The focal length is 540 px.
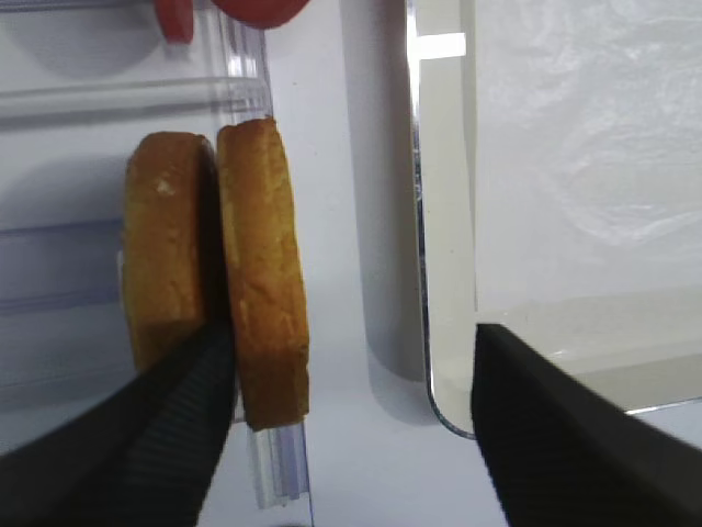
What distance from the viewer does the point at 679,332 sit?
0.915ft

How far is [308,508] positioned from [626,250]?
199 millimetres

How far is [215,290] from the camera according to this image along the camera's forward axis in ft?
0.466

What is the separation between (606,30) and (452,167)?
3.58 inches

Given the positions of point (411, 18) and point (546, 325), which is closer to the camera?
point (411, 18)

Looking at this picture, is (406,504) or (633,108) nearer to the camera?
(633,108)

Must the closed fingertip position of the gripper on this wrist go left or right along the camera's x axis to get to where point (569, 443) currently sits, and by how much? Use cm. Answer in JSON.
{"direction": "right", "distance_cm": 2.9}

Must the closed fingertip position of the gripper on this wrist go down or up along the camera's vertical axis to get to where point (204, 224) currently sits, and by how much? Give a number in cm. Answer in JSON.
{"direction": "up", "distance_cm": 3.2}

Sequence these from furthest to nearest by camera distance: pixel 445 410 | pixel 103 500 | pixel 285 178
pixel 445 410, pixel 285 178, pixel 103 500

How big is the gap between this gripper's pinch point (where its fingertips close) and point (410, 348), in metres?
0.140

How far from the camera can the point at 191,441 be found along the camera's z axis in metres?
0.094

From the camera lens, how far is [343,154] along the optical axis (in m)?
0.232

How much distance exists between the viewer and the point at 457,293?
0.825ft

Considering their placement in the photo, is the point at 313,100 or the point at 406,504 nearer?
the point at 313,100

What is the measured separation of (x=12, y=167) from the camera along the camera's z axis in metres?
0.210

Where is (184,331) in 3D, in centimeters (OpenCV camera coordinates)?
(-4.1, 2.3, 13.2)

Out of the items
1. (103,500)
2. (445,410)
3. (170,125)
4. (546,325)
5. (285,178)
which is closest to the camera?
(103,500)

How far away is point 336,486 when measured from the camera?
263 millimetres

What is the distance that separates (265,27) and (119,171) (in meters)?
0.087

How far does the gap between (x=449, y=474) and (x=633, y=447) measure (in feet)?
0.732

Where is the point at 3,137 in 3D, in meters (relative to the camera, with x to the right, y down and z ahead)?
(-0.133, -0.039, 0.207)

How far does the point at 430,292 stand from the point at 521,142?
0.261 ft

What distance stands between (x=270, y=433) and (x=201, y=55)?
6.63 inches

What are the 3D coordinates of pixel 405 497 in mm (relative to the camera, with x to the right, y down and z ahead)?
(27, 130, 271)

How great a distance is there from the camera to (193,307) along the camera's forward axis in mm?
132

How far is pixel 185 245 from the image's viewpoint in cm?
13.3

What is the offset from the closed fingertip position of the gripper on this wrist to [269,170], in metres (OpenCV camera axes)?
(-0.022, -0.045, 0.017)
